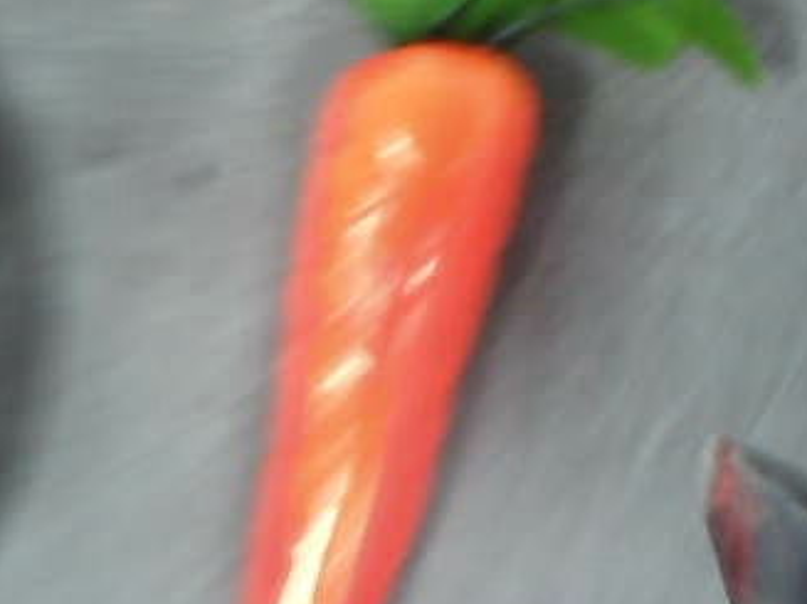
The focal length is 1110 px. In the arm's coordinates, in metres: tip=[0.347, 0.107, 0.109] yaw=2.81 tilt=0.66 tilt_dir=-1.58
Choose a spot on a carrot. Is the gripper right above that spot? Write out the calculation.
Carrot: pixel (425, 131)
Spot straight below the gripper: (424, 492)
Error right in the picture ≈ 0.005 m
Error up in the picture ≈ 0.063 m
Picture right, in the arm's axes = (cos(yaw), sin(yaw)) = (cos(2.81), sin(2.81)) = (-0.946, 0.326)
Picture up, in the arm's axes = (-sin(yaw), cos(yaw)) = (-0.326, -0.946)
Move = error right × picture right + error up × picture up = 0.005 × (-0.946, 0.326) + 0.063 × (-0.326, -0.946) = (-0.025, -0.058) m
Target = tip + move = (0.347, 0.107) + (-0.025, -0.058) = (0.322, 0.049) m
Length of the move = √((-0.025)² + (-0.058)²) = 0.063 m
Lined up (within 0.02 m)? 0.063 ≥ 0.02, so no
